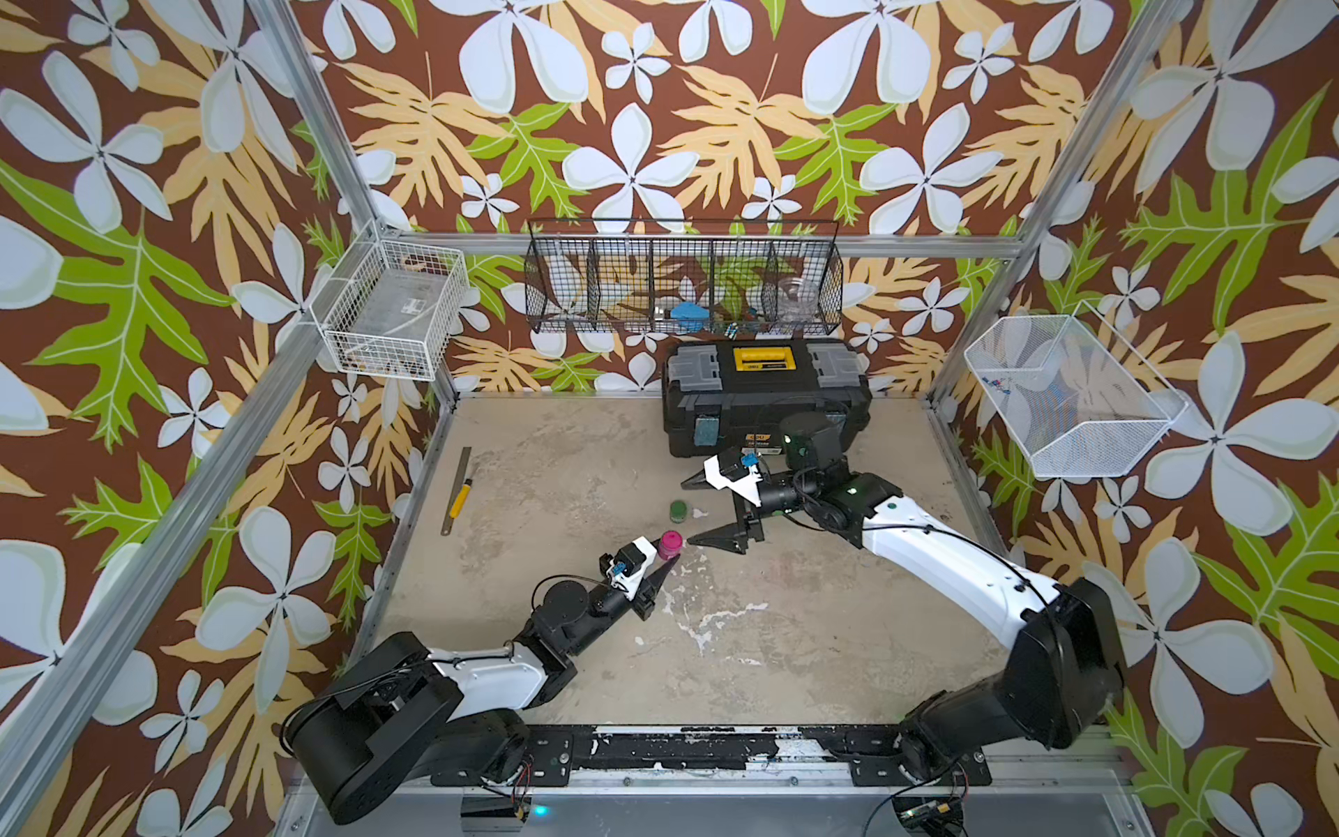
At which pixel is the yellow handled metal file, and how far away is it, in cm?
(464, 487), 105.6 cm
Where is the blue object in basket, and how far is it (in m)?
(693, 317), 0.959 m
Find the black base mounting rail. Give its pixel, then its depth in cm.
(872, 755), 75.7 cm
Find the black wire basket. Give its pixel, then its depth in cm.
(655, 277), 99.1 cm
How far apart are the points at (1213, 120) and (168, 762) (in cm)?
142.3
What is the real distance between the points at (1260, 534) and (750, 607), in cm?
64.2
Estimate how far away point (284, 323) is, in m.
0.730
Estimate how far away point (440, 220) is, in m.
0.930
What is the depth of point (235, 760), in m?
0.643
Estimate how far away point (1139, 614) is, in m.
0.722
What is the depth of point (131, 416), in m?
0.511
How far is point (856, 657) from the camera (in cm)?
85.5
